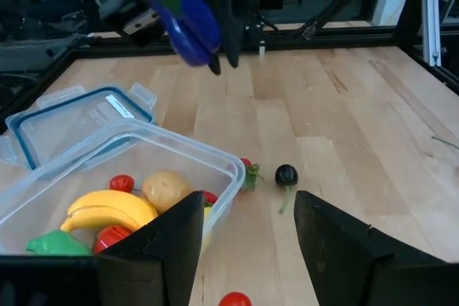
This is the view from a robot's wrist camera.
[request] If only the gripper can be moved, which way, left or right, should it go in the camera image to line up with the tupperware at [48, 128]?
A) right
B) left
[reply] B) left
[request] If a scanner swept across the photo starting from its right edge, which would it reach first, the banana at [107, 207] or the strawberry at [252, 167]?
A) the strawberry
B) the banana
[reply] A) the strawberry
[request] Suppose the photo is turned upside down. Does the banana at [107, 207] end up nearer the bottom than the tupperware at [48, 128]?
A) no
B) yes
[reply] A) no
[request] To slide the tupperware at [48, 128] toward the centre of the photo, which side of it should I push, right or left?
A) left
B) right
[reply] A) left
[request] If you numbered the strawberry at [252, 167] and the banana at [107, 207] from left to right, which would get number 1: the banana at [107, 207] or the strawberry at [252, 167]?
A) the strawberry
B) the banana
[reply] B) the banana
